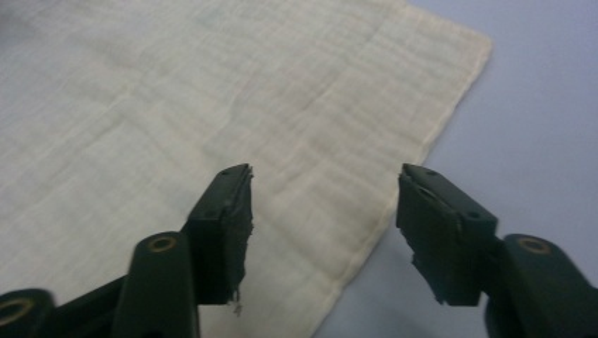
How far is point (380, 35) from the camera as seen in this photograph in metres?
0.17

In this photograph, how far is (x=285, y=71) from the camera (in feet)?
0.54

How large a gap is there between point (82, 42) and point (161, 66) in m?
0.06

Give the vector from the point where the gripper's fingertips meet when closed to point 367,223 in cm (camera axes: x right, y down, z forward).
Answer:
(2.0, 1.6, 1.5)

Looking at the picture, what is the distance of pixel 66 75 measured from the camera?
17.8cm

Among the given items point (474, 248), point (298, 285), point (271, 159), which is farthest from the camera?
point (271, 159)

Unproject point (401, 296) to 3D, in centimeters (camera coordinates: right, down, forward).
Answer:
(3.8, 4.8, 11.4)

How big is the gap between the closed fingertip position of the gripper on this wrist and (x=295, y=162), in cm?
3.3

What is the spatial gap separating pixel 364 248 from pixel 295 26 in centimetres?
13.3

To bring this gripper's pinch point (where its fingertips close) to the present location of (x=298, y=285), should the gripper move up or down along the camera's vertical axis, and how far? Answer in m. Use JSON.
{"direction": "down", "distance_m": 0.039}

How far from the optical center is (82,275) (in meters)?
0.13

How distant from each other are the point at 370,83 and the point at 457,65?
4.7 cm

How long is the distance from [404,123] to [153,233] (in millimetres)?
125

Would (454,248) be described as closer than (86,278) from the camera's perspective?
Yes

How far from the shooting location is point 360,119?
0.488 ft

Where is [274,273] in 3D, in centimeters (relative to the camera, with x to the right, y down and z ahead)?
(-1.0, 4.2, 12.3)

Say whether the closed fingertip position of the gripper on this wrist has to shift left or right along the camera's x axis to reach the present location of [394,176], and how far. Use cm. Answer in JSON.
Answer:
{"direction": "right", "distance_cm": 3.3}

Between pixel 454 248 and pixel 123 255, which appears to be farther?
pixel 123 255

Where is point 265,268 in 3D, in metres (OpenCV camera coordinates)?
(-0.013, 0.040, 0.124)

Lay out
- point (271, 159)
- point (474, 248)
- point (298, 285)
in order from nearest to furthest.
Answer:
point (474, 248) → point (298, 285) → point (271, 159)

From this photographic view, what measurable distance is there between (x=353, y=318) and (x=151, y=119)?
135 millimetres

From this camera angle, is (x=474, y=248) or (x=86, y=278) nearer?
(x=474, y=248)

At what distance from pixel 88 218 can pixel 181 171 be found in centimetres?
4.7

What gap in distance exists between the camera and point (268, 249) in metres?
0.13

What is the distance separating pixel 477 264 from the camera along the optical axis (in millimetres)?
69

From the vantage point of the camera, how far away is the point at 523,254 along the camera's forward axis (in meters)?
0.06

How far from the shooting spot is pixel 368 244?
0.12m
